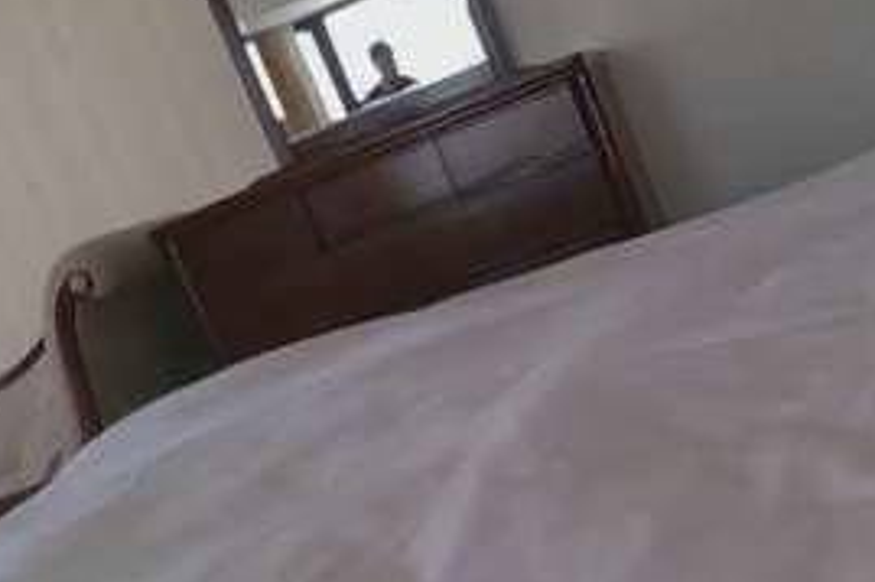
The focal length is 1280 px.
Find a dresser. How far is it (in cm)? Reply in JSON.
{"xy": [512, 177], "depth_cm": 304.3}
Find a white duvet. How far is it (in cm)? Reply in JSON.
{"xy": [678, 512], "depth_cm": 56.7}
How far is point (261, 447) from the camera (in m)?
1.038
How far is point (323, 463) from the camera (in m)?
0.903
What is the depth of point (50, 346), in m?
2.974
